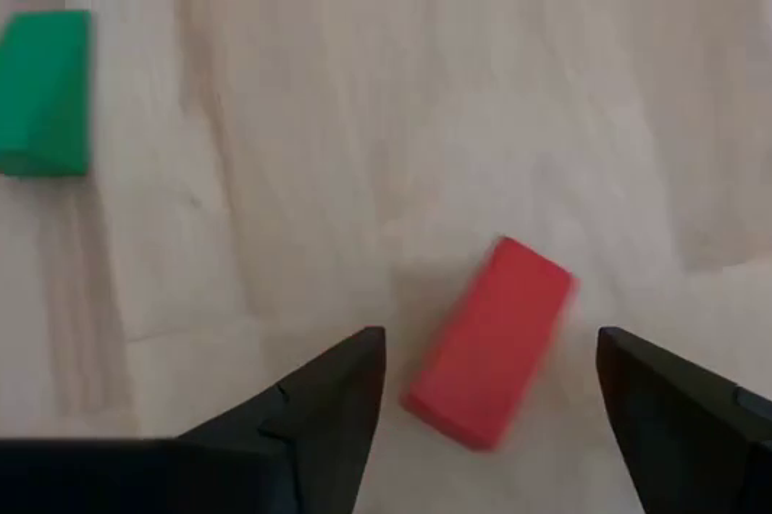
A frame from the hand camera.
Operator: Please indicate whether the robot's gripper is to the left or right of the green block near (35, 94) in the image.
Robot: right
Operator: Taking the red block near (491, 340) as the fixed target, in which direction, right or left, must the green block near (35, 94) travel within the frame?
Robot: right
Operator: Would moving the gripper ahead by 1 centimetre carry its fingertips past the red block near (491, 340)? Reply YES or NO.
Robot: NO.
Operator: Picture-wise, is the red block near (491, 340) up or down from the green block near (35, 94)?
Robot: down
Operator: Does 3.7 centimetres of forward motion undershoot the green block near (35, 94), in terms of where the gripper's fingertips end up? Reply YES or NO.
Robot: YES.
